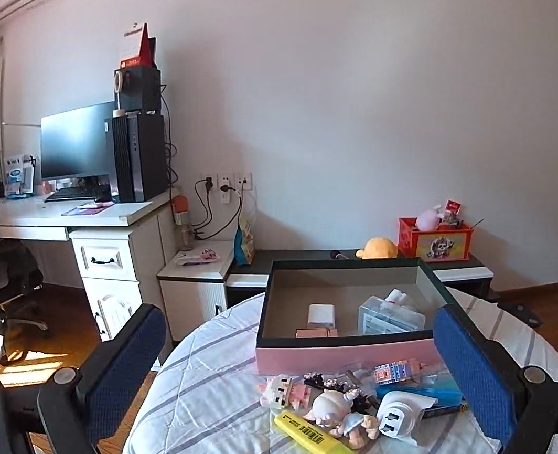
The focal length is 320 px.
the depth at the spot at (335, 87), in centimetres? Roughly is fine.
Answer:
140
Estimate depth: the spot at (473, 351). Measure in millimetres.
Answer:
75
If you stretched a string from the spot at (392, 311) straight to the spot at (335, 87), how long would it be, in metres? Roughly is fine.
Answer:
1.27
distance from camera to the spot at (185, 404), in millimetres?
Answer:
319
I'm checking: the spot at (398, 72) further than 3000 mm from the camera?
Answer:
no
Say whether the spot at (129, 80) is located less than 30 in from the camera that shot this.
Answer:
no
